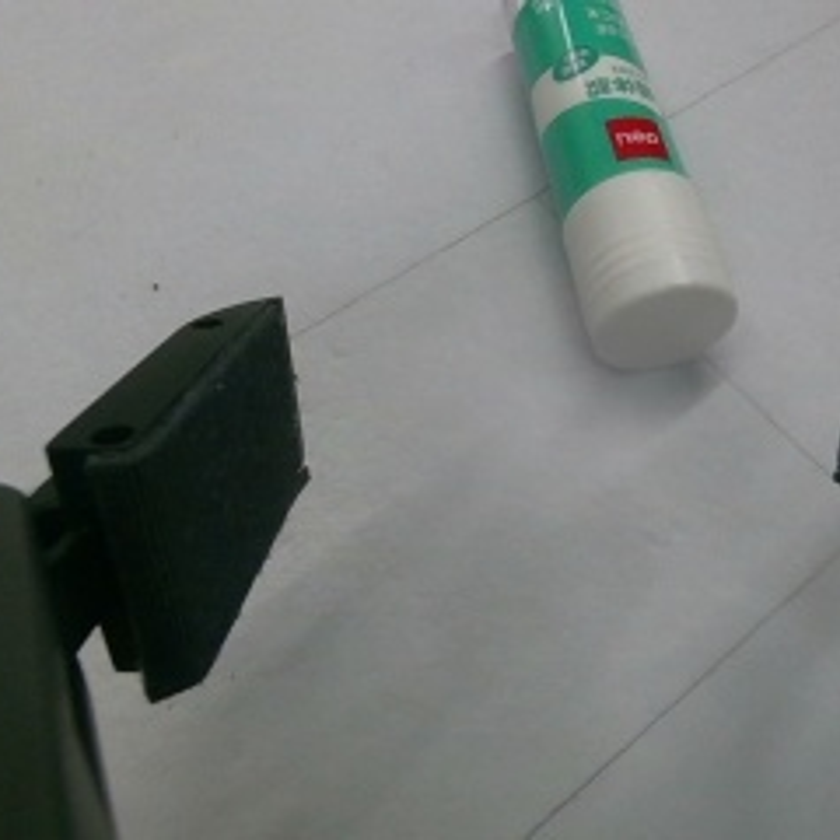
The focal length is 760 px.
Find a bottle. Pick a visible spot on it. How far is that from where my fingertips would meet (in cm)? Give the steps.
Where the fingertips would meet: pixel (555, 387), depth ≈ 10.8 cm
Bottle: pixel (652, 285), depth ≈ 12.2 cm
Ahead = object depth - fingertip depth = 12.2 - 10.8 = 1.4 cm
Right of the fingertips ≈ 1.6 cm
Down from the fingertips ≈ -1.7 cm
Straight-line distance = sqrt(ahead^2 + right^2 + down^2) = sqrt(1.4^2 + 1.6^2 + (-1.7)^2) = 2.7 cm
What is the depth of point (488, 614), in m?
0.119
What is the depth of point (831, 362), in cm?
14.1
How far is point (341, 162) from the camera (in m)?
0.164
